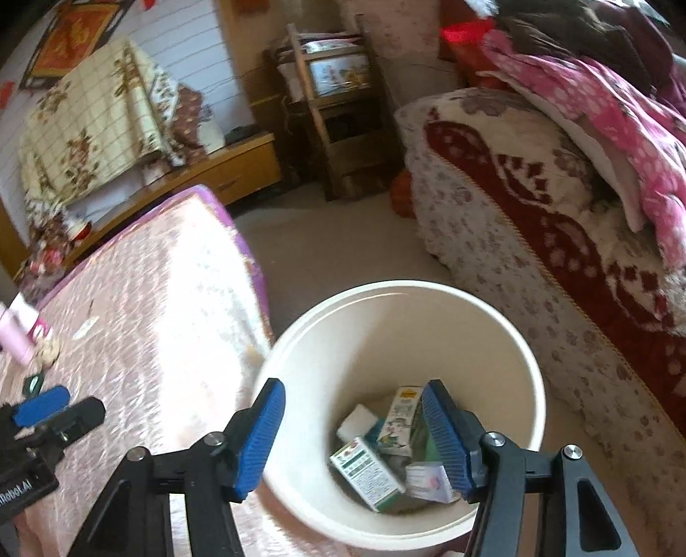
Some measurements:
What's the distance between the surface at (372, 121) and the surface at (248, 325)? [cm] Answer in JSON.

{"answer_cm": 118.6}

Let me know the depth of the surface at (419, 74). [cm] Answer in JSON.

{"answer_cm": 108.0}

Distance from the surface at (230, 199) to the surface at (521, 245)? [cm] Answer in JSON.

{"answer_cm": 129.8}

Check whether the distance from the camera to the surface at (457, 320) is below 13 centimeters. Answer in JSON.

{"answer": false}

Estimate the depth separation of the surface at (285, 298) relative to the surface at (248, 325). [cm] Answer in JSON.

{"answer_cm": 44.5}

